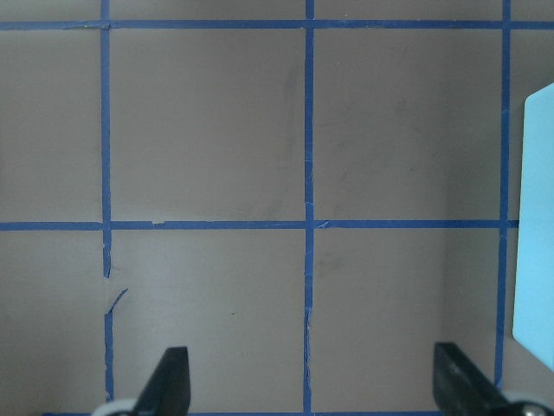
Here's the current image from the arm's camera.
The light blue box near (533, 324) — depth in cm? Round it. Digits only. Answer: 45
